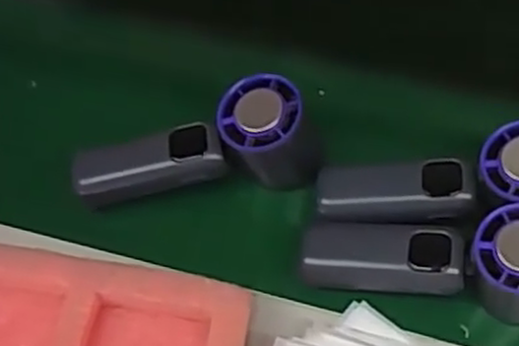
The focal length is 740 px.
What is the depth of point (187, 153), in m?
0.44
